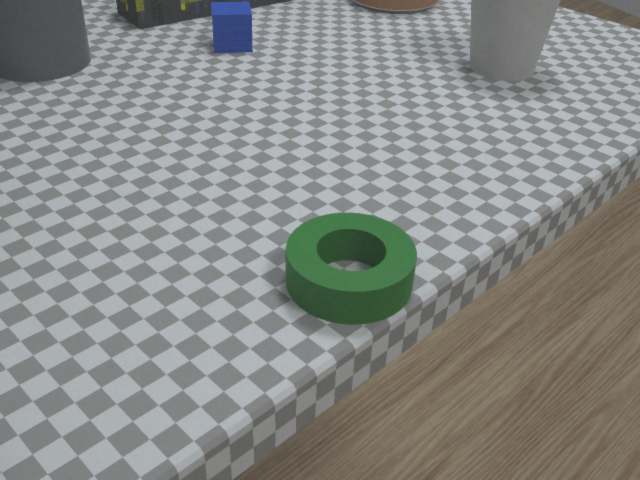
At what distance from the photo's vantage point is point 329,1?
2.191ft

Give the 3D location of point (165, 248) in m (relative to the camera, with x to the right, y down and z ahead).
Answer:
(-0.076, 0.004, 0.354)

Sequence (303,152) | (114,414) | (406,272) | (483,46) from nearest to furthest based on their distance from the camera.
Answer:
(114,414)
(406,272)
(303,152)
(483,46)

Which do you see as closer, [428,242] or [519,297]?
[428,242]

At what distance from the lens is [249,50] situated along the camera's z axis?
1.840 feet

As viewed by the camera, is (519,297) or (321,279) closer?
(321,279)

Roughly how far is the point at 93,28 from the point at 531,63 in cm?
35.3

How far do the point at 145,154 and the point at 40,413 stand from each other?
197mm

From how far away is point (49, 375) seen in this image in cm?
28.5

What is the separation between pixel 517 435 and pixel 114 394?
1167mm

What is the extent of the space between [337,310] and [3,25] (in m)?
0.330

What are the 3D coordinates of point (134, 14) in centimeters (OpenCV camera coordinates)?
(-15.3, -18.6, 59.1)

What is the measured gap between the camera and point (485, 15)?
50.9 centimetres

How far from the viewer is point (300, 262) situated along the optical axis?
12.50 inches

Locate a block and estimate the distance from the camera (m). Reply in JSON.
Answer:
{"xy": [232, 27], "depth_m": 0.548}

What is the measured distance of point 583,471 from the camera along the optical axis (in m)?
1.256

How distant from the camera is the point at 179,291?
0.328 m

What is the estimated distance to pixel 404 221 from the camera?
0.380 meters
